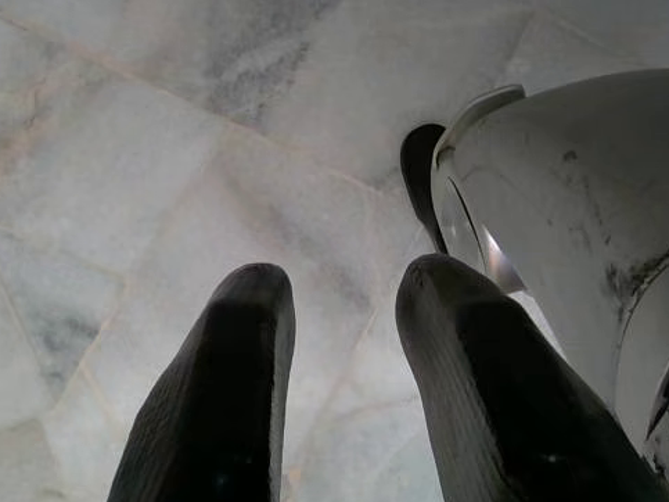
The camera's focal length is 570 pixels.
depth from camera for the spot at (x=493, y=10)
approximately 0.602m

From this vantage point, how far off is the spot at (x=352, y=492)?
approximately 0.699m

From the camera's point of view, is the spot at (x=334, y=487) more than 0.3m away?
yep

